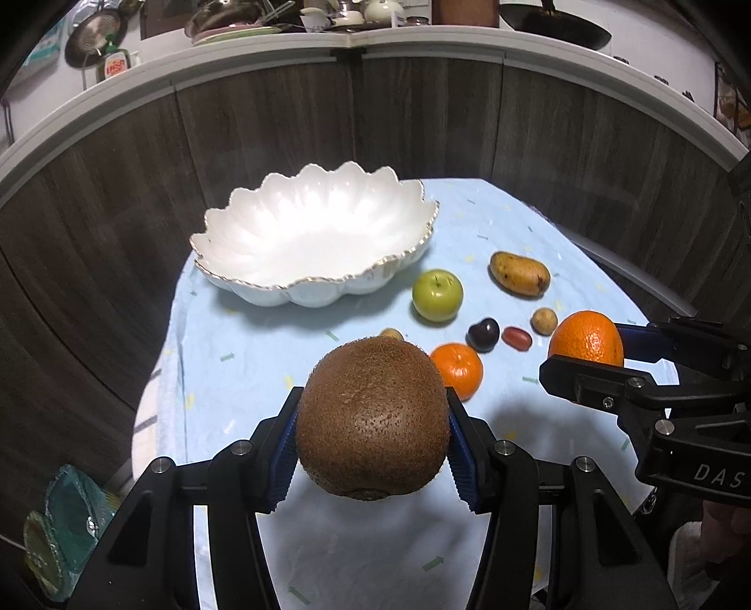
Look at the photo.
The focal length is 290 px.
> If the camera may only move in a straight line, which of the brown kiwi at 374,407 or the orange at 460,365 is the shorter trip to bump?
The brown kiwi
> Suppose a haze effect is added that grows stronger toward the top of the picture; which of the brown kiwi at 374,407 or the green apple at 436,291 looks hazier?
The green apple
